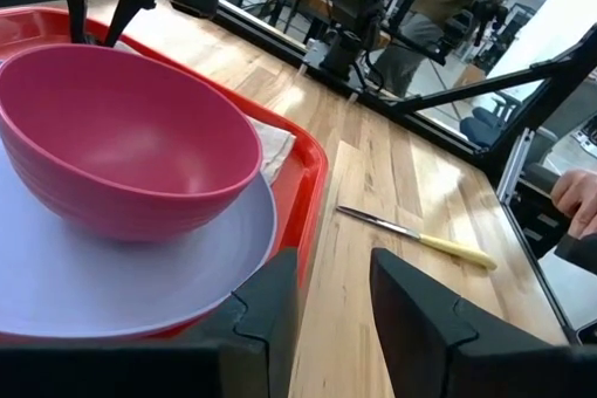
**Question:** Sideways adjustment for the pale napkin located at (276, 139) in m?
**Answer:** 0.04 to the left

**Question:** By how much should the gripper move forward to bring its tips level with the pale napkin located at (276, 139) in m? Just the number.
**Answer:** 0.35

